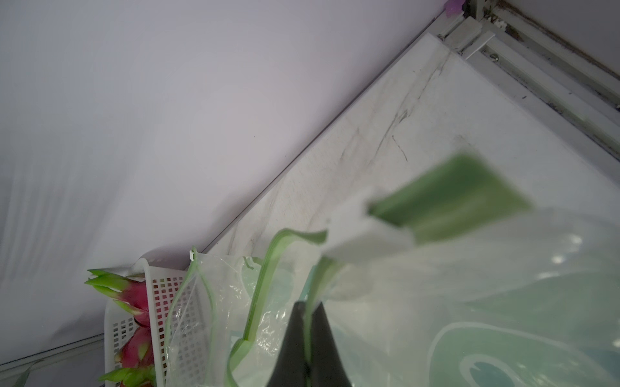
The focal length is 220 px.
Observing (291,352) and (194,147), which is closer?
(291,352)

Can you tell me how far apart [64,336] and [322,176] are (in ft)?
2.689

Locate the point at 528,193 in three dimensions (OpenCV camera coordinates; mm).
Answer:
(205, 3, 200)

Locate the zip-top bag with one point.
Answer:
(436,302)

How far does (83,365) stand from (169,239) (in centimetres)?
63.1

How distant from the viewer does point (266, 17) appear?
19.8cm

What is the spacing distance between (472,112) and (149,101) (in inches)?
13.00

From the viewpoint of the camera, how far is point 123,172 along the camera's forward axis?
26.3 centimetres

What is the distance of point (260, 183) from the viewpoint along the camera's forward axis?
0.406 metres

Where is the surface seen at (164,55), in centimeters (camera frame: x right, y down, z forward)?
(-12.2, -10.8, 18.7)

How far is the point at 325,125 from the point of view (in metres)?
0.355

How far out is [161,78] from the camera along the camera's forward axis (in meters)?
0.200

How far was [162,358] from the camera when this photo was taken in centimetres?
35.8

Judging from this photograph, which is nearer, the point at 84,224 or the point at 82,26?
the point at 82,26

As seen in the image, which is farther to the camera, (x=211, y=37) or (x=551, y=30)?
(x=551, y=30)

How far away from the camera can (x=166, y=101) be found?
218mm

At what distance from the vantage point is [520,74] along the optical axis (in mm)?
220

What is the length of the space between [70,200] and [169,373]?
282mm
